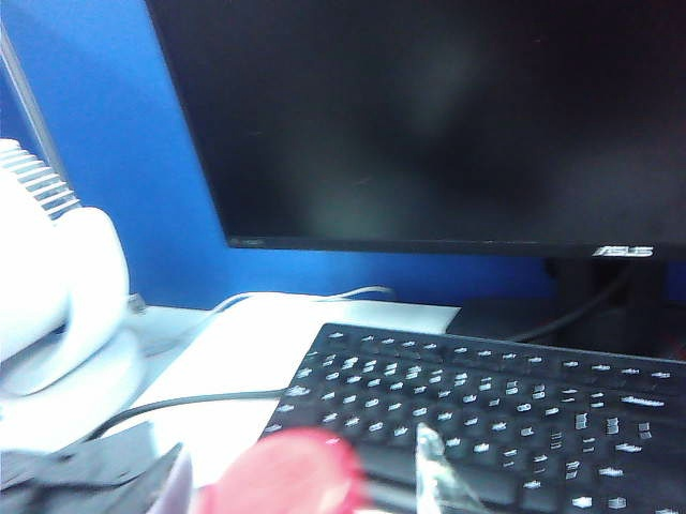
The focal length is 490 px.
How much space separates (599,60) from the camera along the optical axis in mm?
263

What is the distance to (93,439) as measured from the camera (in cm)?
44.1

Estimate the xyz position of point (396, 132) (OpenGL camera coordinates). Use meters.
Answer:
(0.031, 0.082, -0.326)

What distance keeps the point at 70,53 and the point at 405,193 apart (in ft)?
1.603

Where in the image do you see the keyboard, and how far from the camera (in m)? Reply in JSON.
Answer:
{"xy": [482, 407], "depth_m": 0.361}

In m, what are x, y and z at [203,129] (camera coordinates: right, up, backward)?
(-0.114, 0.099, -0.381)

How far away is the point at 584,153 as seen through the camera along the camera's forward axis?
0.953ft

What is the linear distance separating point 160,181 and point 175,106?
0.110 m

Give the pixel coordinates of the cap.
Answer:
(295, 475)

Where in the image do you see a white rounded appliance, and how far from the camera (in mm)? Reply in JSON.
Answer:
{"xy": [54, 290], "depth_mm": 455}

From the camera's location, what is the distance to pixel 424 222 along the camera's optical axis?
1.157 ft

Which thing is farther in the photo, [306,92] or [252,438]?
[252,438]

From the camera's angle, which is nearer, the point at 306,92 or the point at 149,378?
the point at 306,92

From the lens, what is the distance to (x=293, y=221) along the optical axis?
39.6 cm

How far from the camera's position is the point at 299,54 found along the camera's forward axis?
12.73 inches

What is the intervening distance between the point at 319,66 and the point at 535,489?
0.304 metres

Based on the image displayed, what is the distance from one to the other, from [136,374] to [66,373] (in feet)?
0.226

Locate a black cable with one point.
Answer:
(183, 402)

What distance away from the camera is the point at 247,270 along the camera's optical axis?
64.8 cm

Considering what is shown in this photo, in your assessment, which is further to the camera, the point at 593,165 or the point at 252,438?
the point at 252,438

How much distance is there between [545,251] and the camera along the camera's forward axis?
331mm
